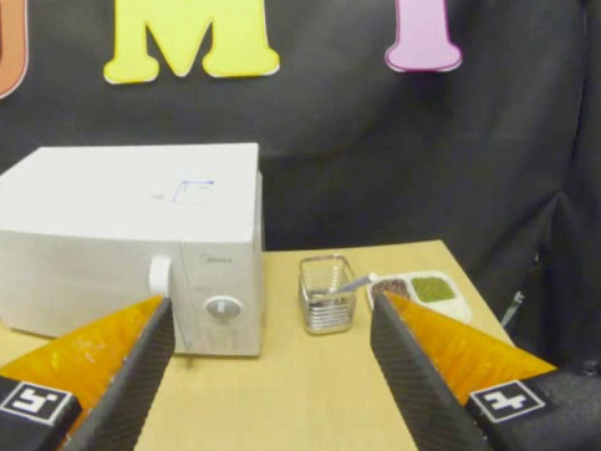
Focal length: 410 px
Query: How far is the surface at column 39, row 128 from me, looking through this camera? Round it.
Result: 70 centimetres.
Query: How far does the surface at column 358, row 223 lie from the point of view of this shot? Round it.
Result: 91 centimetres.
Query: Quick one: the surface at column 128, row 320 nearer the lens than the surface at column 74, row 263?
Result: Yes.
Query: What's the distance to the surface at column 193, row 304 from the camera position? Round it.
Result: 47 centimetres.
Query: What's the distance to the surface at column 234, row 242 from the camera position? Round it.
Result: 42 centimetres.
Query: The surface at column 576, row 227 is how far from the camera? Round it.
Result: 85 centimetres.
